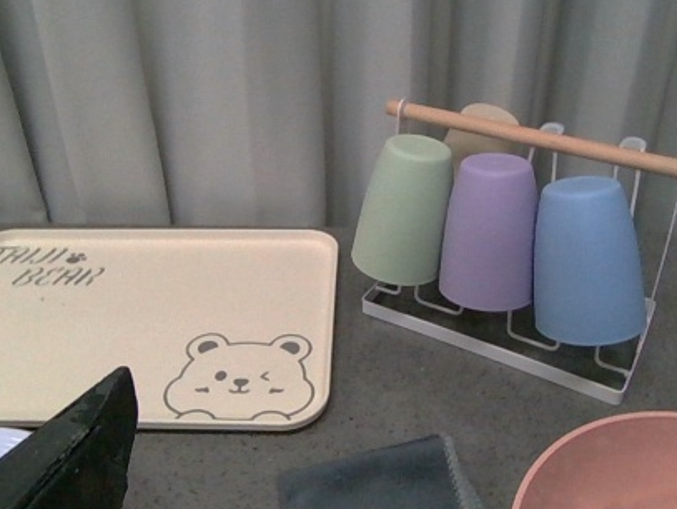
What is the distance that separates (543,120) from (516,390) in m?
0.33

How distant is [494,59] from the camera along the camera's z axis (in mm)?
648

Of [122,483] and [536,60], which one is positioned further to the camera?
[536,60]

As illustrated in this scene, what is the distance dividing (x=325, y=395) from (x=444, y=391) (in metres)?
0.09

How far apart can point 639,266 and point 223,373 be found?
12.74 inches

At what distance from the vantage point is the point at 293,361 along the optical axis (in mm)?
545

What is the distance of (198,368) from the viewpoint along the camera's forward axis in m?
0.54

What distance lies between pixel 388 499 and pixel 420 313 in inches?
7.85

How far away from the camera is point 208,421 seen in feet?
1.59

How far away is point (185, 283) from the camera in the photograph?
64.6 centimetres

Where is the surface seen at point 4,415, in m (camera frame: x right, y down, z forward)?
(-0.255, 0.122, 0.507)

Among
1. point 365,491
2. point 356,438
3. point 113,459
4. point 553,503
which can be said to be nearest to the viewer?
point 113,459

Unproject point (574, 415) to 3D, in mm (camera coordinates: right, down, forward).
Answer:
(176, 119, 493)

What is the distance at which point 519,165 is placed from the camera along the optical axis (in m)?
0.48

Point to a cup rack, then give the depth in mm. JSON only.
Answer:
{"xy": [499, 350], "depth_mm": 542}

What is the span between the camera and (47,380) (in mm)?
537

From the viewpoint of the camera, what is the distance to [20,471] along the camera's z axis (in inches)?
3.01

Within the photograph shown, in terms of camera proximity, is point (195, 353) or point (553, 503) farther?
point (195, 353)
